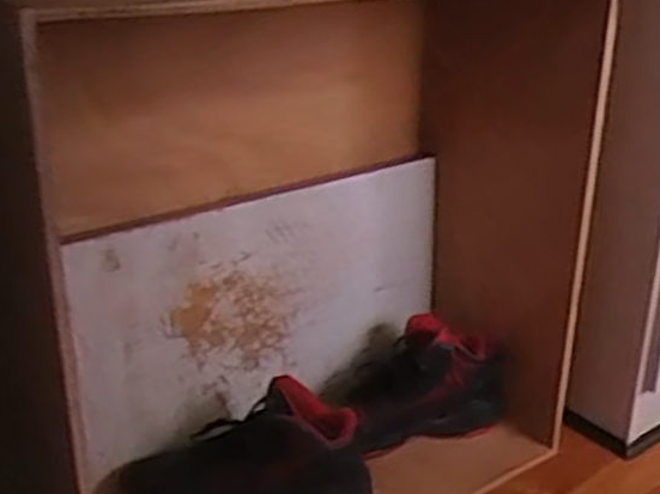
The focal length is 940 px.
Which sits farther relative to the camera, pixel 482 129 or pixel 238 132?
pixel 482 129

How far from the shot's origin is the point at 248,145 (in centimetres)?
106.0

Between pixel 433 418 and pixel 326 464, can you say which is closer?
pixel 326 464

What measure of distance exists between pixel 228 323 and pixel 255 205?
0.468ft

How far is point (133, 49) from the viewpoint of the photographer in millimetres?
851

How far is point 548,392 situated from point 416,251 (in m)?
0.251

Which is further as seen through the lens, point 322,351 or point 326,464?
point 322,351

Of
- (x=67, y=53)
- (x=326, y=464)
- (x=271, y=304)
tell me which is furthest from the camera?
(x=271, y=304)

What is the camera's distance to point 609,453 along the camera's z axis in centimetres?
116.0

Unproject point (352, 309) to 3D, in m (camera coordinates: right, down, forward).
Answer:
(0.029, 0.080, 1.198)

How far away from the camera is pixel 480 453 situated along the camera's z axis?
3.796 feet

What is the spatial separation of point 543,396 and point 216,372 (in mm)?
411

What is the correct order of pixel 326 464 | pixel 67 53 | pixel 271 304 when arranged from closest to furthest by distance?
pixel 67 53 → pixel 326 464 → pixel 271 304

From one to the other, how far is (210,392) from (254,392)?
2.39 inches

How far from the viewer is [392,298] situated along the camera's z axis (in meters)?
1.254

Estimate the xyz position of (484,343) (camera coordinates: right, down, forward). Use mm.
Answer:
(190, 120, 1149)

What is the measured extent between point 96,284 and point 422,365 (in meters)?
0.403

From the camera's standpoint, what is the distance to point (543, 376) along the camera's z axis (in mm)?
1164

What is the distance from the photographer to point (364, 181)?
1136 mm

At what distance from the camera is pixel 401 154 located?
3.928ft

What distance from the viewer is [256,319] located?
3.643 ft

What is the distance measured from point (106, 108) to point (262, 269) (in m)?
0.285

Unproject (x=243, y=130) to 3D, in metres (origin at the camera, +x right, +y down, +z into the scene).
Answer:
(-0.095, -0.128, 1.044)
